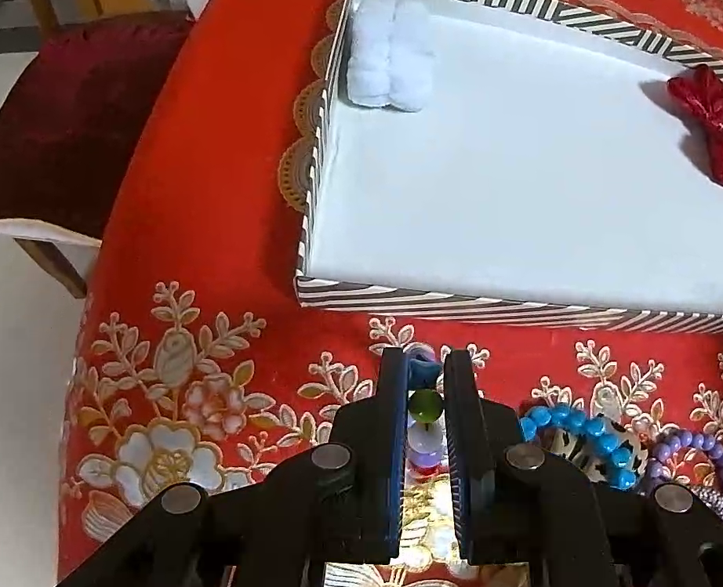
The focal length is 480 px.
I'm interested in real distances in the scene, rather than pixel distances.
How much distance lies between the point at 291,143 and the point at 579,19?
0.224 meters

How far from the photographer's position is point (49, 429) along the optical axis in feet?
2.826

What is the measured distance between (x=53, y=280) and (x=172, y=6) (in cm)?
65.7

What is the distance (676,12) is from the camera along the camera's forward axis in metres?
0.359

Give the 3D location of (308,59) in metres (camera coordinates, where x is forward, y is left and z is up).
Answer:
(0.274, 0.036, 0.144)

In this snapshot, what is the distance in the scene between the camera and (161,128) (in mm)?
249

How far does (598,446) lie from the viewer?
18.2 cm

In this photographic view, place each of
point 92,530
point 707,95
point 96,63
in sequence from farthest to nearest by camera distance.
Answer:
point 96,63, point 707,95, point 92,530

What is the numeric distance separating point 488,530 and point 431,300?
0.434 ft

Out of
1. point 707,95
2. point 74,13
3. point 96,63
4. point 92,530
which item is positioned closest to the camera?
point 92,530

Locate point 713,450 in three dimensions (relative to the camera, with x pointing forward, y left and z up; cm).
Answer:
(20.1, -18.6, -9.1)

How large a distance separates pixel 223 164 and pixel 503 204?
151 millimetres

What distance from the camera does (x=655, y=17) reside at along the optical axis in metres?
0.346

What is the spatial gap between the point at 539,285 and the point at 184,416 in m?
0.180

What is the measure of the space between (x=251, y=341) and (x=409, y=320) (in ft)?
0.238

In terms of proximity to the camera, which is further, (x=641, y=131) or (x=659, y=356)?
(x=641, y=131)

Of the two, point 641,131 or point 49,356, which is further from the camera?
point 49,356

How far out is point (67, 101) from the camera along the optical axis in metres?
0.623

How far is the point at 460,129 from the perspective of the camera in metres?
0.261

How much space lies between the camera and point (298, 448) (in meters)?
0.198

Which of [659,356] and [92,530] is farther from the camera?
[659,356]

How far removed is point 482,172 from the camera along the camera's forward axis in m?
0.252

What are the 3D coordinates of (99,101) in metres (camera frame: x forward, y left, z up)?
(0.628, 0.415, 0.282)
